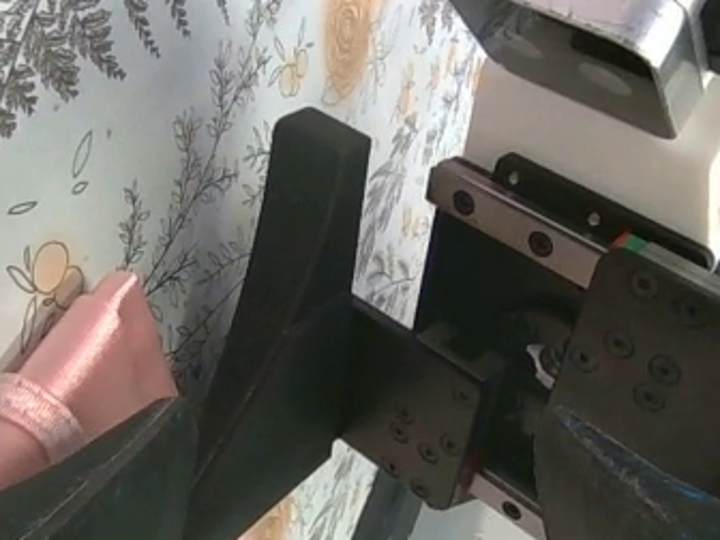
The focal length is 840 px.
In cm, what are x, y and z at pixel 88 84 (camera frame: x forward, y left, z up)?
(15.7, 5.0, 3.4)

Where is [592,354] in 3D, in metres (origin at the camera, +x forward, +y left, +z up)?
(0.169, -0.047, -0.017)

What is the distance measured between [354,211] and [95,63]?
0.207 ft

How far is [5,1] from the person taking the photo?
13.4cm

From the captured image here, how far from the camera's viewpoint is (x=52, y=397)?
5.63 inches

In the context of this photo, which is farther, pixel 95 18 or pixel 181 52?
pixel 181 52

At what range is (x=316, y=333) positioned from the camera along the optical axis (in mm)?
200

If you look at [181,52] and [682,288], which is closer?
[682,288]

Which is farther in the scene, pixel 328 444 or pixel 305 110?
pixel 328 444

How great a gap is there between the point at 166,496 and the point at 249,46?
0.408 feet

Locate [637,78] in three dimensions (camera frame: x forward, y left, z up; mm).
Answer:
(135, -44, 31)

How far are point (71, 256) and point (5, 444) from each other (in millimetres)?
40

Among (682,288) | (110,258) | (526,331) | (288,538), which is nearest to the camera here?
(682,288)

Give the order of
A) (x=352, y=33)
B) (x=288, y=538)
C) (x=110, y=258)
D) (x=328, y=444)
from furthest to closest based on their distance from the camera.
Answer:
(x=288, y=538) → (x=352, y=33) → (x=328, y=444) → (x=110, y=258)

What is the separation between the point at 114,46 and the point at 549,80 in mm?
83

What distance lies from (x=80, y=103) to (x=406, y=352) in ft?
0.32

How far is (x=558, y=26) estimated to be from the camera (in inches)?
5.25

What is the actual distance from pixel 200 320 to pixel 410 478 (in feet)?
0.23

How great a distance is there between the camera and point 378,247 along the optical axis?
355 mm

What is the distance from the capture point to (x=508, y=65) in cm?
16.8

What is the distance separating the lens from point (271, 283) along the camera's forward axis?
0.630 ft

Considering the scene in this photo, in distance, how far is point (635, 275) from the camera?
6.16 inches

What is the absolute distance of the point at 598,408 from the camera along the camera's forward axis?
6.79 inches
